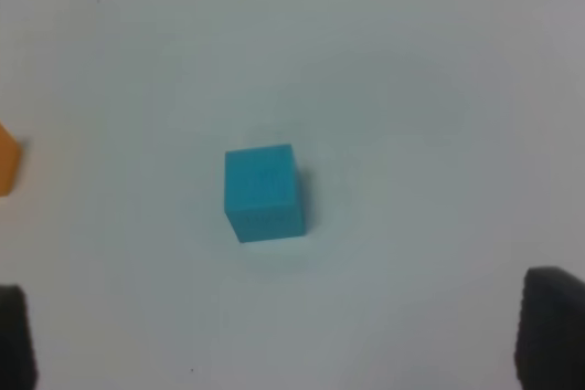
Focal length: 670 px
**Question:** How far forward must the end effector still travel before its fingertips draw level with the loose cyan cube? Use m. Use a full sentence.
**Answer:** Along where the gripper points, the separation between its tips and the loose cyan cube is 0.23m.

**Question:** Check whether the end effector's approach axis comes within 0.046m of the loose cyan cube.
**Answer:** no

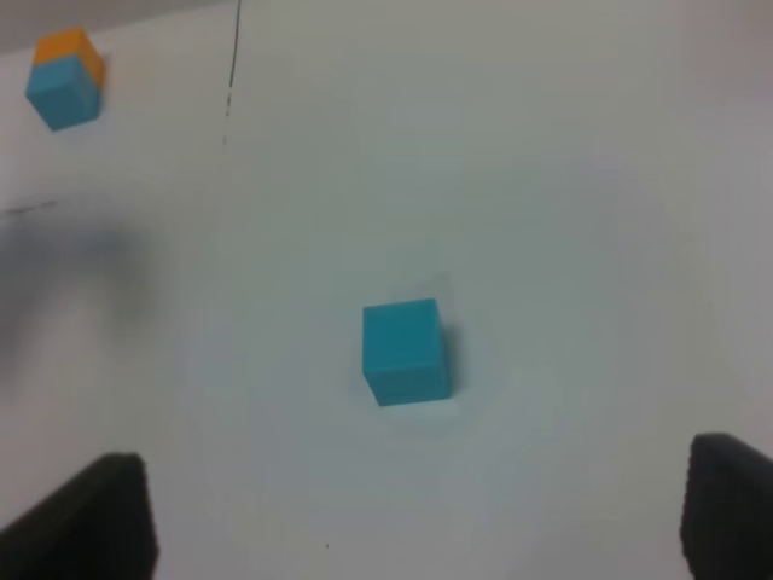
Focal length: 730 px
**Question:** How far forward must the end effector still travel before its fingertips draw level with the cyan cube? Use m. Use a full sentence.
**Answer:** Along where the gripper points, the separation between its tips and the cyan cube is 0.23m.

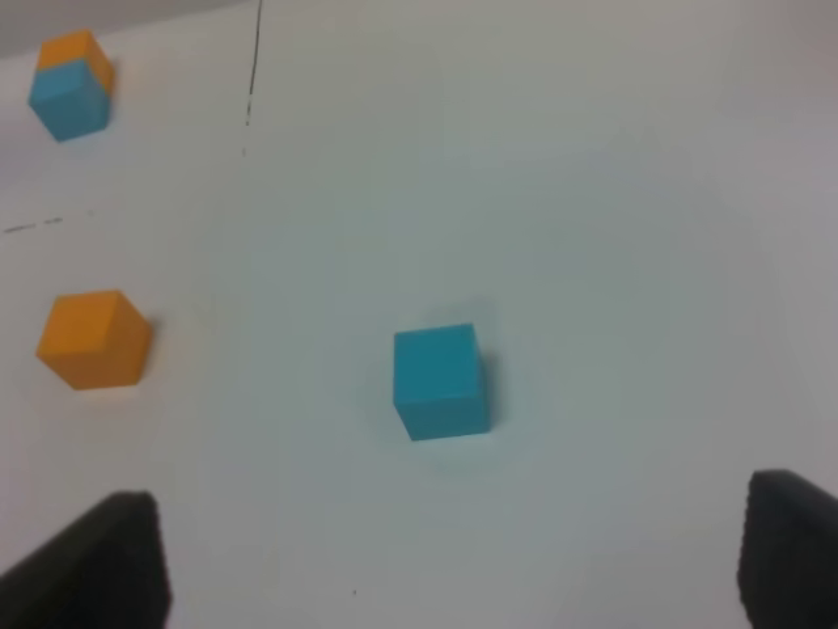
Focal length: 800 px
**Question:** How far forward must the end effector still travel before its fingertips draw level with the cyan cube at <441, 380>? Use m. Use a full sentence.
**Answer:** Along where the gripper points, the separation between its tips and the cyan cube at <441, 380> is 0.23m.

